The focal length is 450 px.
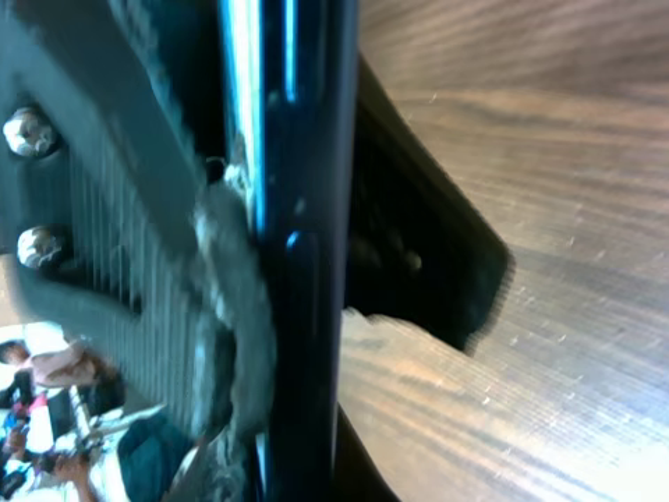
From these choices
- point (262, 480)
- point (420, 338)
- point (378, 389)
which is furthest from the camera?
point (378, 389)

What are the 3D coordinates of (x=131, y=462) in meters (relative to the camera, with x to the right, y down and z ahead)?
(-0.766, 0.799, 1.653)

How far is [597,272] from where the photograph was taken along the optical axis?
0.651ft

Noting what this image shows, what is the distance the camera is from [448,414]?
10.84 inches

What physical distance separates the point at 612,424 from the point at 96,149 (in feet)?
0.739

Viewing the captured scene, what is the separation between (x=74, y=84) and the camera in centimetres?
6.4

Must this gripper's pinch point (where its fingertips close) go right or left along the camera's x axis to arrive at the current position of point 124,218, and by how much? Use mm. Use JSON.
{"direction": "left", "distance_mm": 25}

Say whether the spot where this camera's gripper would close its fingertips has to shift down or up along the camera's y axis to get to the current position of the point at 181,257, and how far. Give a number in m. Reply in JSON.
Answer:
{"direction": "up", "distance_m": 0.034}

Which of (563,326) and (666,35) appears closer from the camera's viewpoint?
(666,35)

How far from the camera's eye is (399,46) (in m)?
0.265

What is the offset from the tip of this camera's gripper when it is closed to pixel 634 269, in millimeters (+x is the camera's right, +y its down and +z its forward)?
(126, -27, 92)

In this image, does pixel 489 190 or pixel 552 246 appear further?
pixel 489 190

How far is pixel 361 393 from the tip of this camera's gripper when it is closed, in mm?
258

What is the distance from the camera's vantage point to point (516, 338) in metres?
0.233

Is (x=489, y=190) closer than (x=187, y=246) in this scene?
No

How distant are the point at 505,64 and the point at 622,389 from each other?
152 millimetres

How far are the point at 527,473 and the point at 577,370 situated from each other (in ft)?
0.220

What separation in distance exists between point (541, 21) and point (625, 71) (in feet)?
0.143

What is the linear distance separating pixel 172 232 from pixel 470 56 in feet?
0.701

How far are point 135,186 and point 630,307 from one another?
0.649 ft

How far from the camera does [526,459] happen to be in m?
0.238

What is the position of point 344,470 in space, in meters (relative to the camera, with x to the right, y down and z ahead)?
(0.001, 0.030, 0.062)

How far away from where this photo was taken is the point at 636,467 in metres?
0.197

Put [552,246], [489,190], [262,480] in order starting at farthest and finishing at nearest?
[489,190]
[552,246]
[262,480]

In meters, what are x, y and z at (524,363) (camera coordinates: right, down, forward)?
(0.094, 0.056, 0.231)

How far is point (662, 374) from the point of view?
0.606ft

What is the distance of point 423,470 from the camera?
11.80 inches
